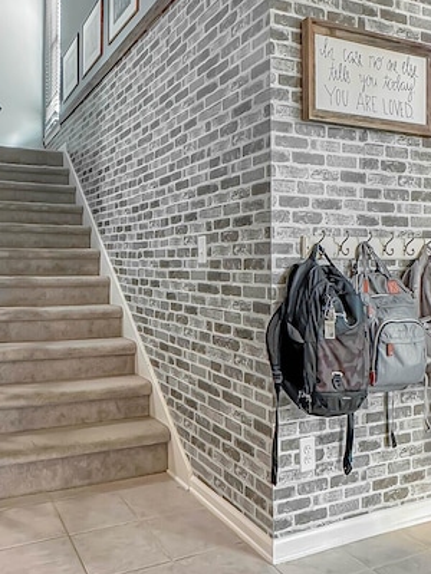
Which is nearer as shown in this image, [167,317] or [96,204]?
[167,317]

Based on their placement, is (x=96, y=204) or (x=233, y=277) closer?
(x=233, y=277)

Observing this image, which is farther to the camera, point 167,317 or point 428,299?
point 167,317

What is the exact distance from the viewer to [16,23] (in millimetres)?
6243

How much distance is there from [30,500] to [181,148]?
6.17 feet

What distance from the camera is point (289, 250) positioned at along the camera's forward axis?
2.12m

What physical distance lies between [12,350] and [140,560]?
53.9 inches

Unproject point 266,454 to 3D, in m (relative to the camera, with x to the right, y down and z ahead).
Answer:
(0.18, 0.65, 2.18)

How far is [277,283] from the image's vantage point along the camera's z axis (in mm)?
2104

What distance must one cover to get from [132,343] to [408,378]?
5.34 ft

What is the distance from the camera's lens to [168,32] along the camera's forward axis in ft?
9.27

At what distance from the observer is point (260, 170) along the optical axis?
2127 mm

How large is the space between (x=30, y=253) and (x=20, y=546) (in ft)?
7.03

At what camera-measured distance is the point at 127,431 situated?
111 inches

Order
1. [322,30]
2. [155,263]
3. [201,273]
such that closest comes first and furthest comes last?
[322,30] → [201,273] → [155,263]

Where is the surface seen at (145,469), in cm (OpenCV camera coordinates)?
(-38, 95, 282)

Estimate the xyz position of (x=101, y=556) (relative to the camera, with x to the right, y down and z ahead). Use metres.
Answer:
(-0.45, 1.04, 2.08)

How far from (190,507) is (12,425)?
988 mm

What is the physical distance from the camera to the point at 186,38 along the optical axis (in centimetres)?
264

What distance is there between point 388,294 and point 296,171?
1.99ft

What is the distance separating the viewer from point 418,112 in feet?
7.90

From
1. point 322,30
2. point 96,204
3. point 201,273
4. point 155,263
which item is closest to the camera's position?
point 322,30

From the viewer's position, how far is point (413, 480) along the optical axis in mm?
2523
